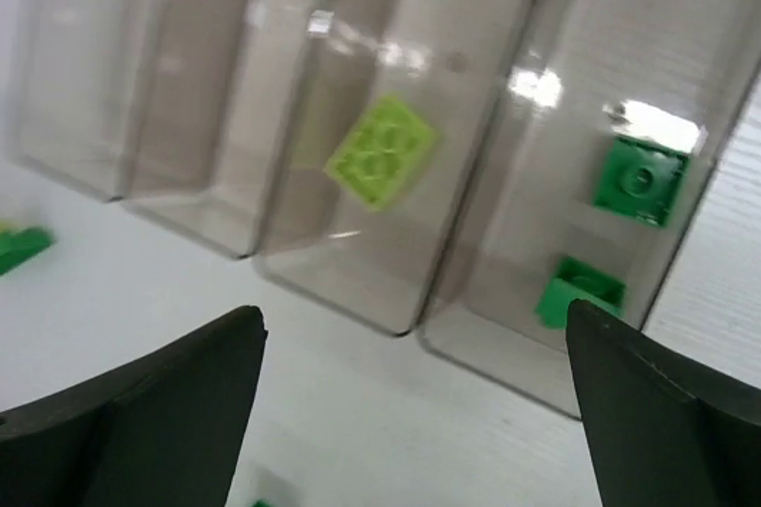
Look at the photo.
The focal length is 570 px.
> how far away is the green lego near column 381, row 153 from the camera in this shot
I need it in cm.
About 26.0 centimetres from the camera.
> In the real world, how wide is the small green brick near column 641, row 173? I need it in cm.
About 3.0 centimetres, judging by the image.
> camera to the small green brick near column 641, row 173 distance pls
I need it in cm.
Approximately 22.9 centimetres.
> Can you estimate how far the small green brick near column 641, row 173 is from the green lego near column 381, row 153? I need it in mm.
Close to 113 millimetres.
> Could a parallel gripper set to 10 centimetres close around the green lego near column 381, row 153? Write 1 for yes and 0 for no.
1
